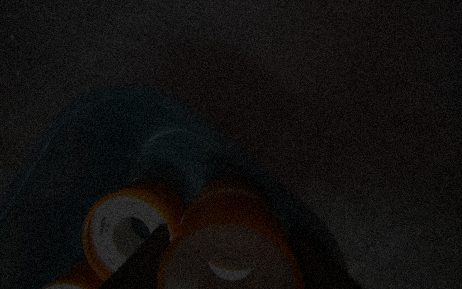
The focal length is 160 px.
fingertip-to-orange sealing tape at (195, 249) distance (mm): 28
